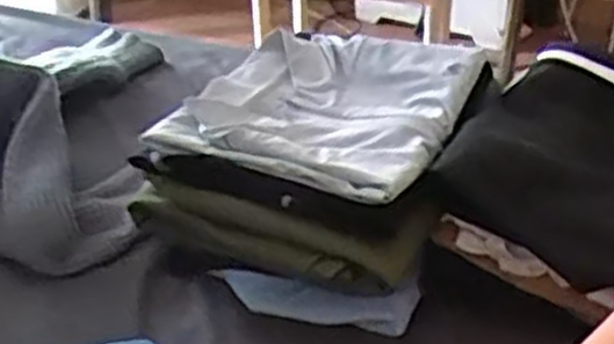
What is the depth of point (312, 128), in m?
0.839
